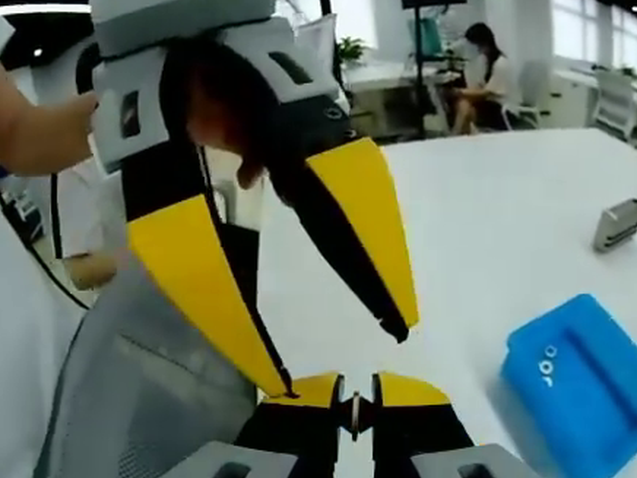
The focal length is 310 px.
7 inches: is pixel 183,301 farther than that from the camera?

No

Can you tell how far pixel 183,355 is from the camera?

10.9 inches

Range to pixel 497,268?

14.0 inches

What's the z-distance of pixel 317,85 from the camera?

3.9 inches

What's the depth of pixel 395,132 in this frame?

101.7 inches

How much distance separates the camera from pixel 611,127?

64.8 inches

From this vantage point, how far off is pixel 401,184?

22.7 inches

